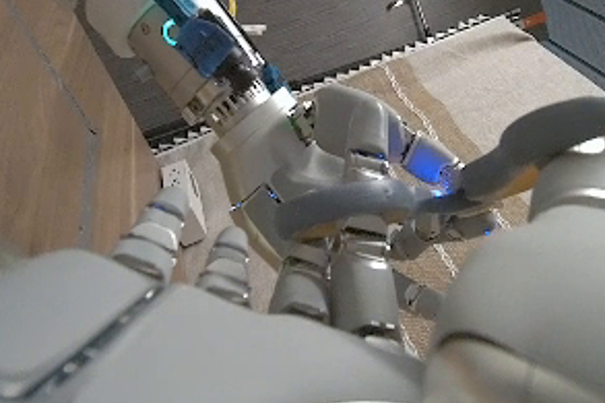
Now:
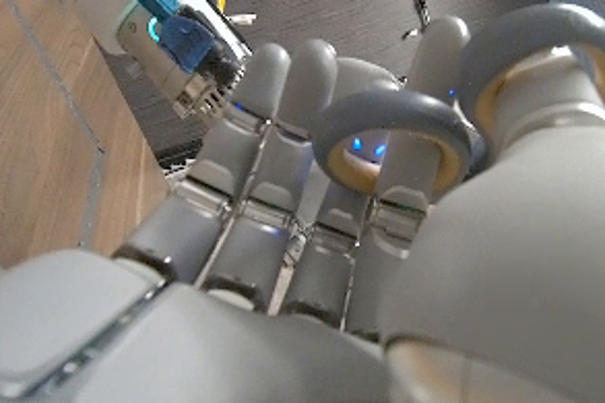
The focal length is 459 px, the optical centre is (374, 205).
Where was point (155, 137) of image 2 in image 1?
[141, 114]
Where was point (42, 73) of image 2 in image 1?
[30, 54]
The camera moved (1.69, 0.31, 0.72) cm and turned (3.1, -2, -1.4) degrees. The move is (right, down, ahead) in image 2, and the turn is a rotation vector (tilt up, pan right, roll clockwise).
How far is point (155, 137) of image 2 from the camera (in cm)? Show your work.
Same point in image 1: (141, 114)
Lens distortion: small, but non-square pixels can throw off triangulation
Estimated depth ≈ 169.9 cm
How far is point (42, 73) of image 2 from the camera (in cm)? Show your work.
Same point in image 1: (30, 54)
Lens distortion: small, but non-square pixels can throw off triangulation
Estimated depth ≈ 49.1 cm
